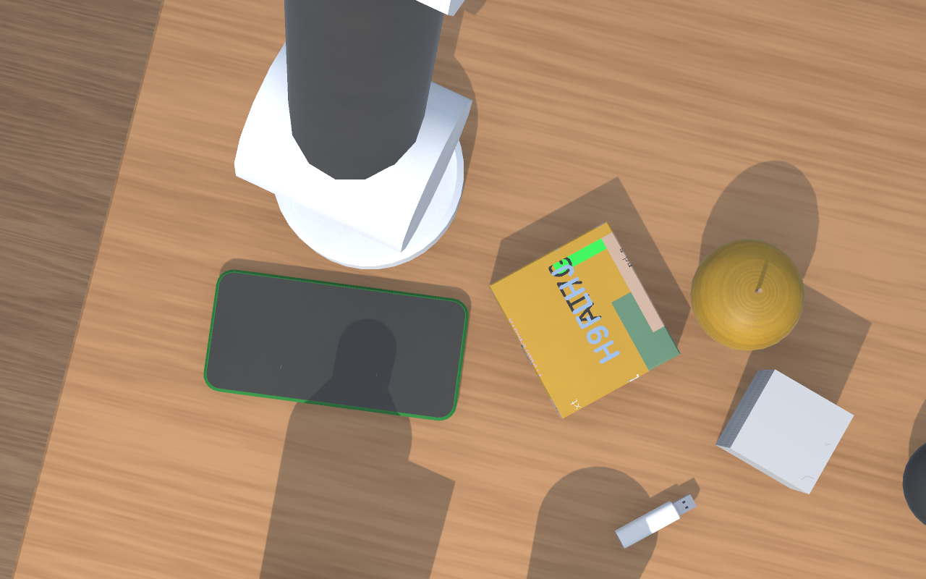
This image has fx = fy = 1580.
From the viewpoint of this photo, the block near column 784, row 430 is 893 mm away.
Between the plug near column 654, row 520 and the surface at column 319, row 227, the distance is 261 mm.
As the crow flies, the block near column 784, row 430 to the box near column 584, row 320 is 130 mm.
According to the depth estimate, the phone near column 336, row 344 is 939 mm from the camera.
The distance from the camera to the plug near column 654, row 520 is 929 mm.
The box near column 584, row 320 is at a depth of 921 mm.
